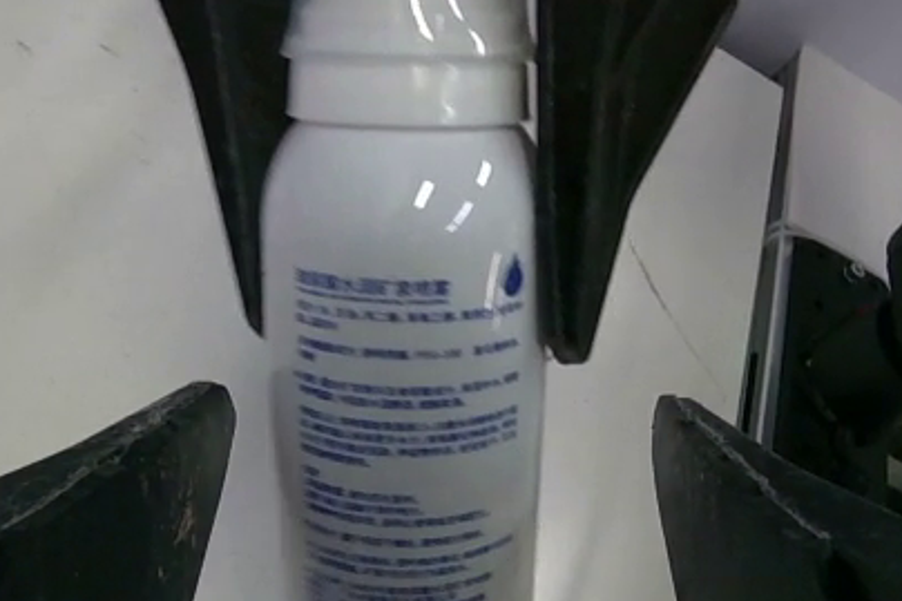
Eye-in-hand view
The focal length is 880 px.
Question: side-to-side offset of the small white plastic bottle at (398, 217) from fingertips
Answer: Left by 3 millimeters.

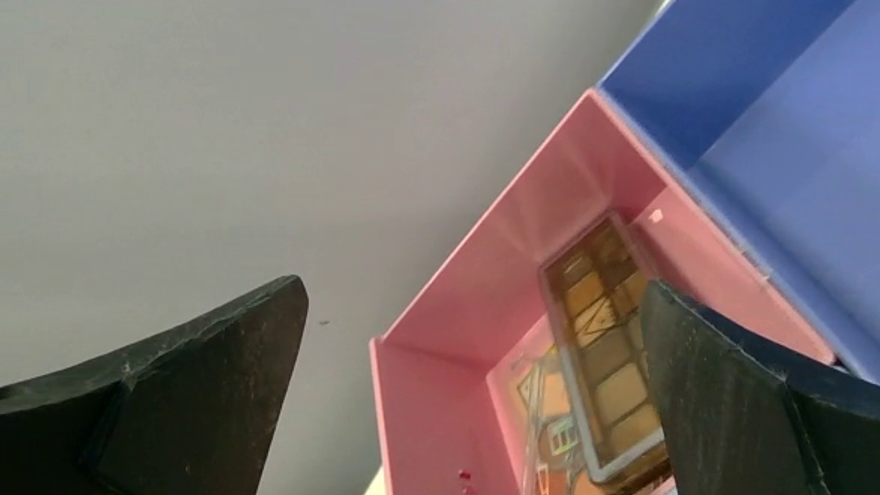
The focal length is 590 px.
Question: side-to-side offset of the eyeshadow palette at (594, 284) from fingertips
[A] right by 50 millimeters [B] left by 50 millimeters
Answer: A

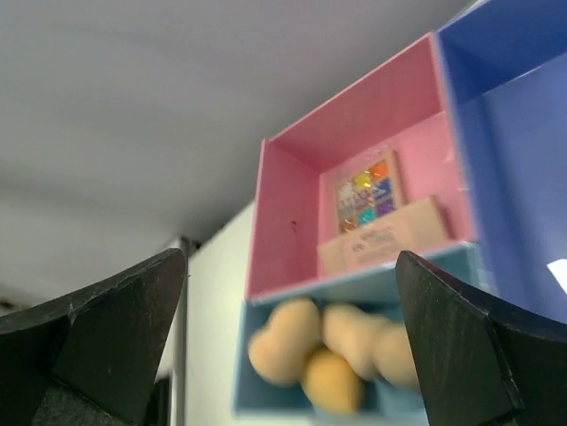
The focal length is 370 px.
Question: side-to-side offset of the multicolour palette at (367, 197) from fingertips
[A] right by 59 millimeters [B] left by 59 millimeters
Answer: A

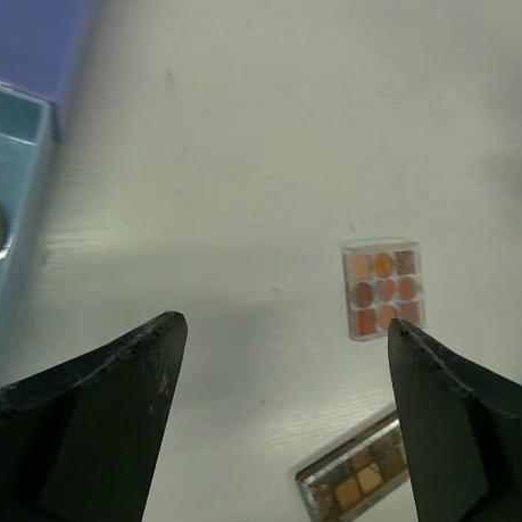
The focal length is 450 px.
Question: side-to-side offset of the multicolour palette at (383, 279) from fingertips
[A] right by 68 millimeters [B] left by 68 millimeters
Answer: A

